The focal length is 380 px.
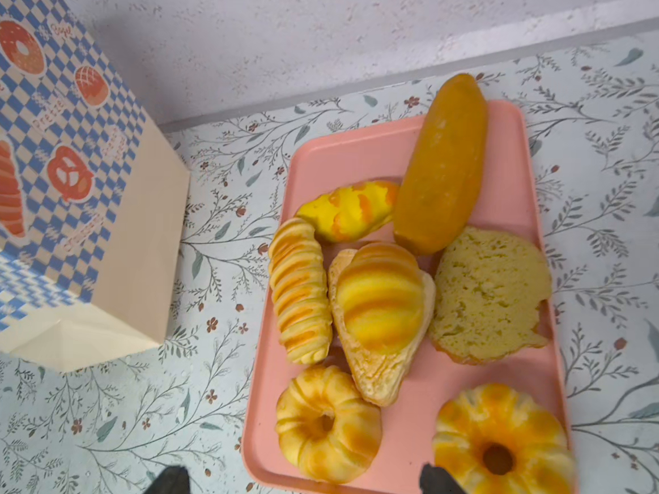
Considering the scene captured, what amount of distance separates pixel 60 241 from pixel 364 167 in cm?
32.5

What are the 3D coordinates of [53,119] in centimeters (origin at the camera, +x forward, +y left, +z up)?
(33.9, 25.4, 10.9)

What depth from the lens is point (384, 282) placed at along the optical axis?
286mm

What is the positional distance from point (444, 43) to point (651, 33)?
21.0 centimetres

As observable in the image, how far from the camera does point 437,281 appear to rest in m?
0.345

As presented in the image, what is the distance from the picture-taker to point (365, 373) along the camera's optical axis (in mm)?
296

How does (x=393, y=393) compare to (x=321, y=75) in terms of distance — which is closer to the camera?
(x=393, y=393)

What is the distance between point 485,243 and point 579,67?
0.236 metres

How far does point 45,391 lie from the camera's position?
48.0cm

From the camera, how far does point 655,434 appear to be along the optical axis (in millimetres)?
270

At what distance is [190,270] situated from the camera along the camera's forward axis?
493 mm

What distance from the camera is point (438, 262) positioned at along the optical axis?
0.375 m

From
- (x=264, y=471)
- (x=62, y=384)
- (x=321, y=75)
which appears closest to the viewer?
(x=264, y=471)

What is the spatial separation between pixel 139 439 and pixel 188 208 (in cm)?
29.7

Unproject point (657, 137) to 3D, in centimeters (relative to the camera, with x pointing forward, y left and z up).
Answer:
(37.0, -29.6, 9.1)

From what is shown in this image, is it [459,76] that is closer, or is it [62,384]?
[459,76]

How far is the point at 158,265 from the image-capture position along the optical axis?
44.6cm

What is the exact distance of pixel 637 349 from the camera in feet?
0.974

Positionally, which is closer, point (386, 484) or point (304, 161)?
point (386, 484)

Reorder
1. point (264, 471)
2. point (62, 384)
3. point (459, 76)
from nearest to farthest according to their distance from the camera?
point (264, 471), point (459, 76), point (62, 384)

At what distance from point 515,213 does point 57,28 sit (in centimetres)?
47.6

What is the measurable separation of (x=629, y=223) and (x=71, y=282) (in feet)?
1.596

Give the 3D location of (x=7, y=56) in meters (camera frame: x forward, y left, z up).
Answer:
(0.307, 0.268, 0.147)
